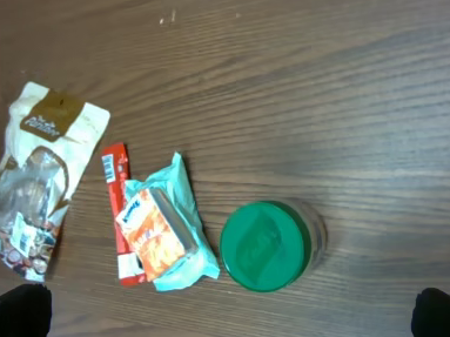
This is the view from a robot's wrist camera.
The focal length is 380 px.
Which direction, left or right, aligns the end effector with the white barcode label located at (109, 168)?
Left.
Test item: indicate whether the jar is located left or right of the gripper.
Right.
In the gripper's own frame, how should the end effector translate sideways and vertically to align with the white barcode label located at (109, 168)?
Left 14.3 cm, down 11.2 cm.
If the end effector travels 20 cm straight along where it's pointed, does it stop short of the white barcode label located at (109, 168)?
Yes.
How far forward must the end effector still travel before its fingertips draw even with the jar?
15.5 cm.
